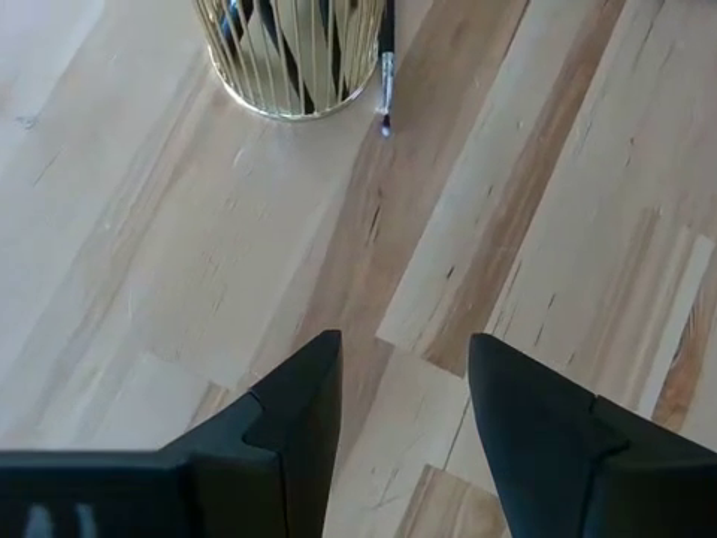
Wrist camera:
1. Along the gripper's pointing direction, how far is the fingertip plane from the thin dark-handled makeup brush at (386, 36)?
0.157 m
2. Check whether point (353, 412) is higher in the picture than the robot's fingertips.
no
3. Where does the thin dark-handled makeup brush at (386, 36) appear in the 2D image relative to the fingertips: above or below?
above
